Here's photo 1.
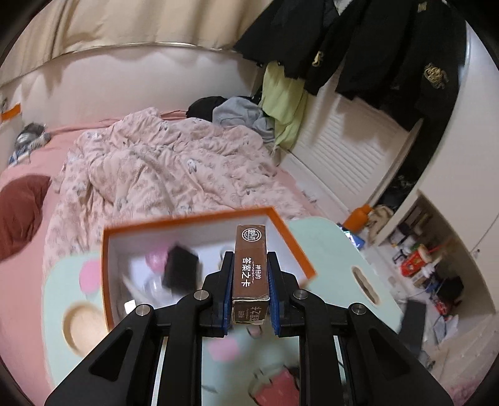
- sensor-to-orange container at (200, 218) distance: 248 millimeters.
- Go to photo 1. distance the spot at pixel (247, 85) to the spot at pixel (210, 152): 872 millimeters.
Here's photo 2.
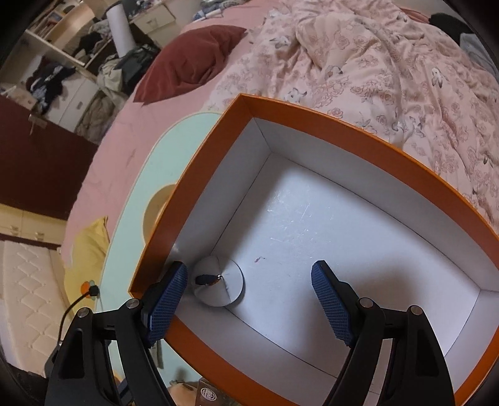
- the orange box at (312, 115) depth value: 75 millimeters.
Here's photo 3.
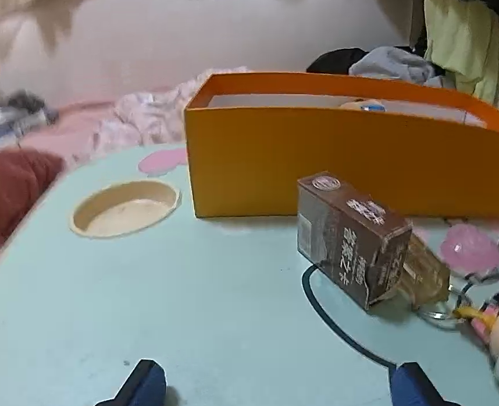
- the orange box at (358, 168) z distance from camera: 197 millimeters.
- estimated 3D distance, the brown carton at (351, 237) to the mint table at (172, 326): 82 millimeters.
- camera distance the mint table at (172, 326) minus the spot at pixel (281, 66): -1329 millimeters.
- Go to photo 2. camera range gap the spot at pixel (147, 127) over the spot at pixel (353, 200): 478 millimeters.
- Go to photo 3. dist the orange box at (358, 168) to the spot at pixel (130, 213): 162 millimeters.
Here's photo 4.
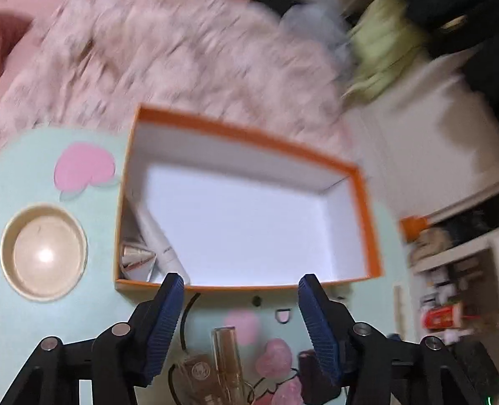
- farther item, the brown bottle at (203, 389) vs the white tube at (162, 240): The white tube.
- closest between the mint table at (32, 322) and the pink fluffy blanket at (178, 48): The mint table.
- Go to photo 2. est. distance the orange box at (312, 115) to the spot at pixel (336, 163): 37 millimeters.
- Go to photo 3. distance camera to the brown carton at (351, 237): 137 millimeters.
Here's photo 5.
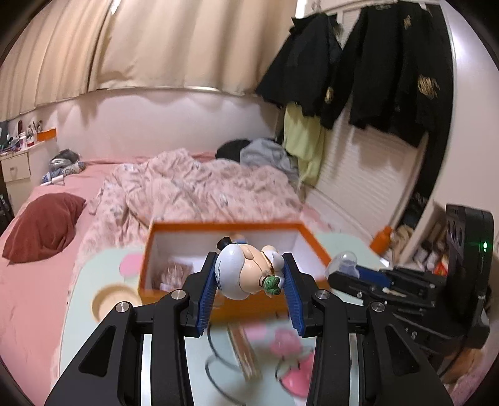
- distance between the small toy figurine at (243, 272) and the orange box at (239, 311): 125 millimeters.
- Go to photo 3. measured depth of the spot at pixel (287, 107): 181 millimeters.
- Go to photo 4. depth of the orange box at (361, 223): 264 millimeters.
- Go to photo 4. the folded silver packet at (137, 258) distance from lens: 178 millimeters.
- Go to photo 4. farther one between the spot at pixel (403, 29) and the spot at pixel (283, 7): The spot at pixel (283, 7).
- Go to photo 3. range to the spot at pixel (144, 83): 1450 millimeters.
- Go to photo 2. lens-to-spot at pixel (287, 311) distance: 119 millimeters.
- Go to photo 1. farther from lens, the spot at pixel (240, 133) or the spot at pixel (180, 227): The spot at pixel (240, 133).
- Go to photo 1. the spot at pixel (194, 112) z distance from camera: 1133 millimeters.
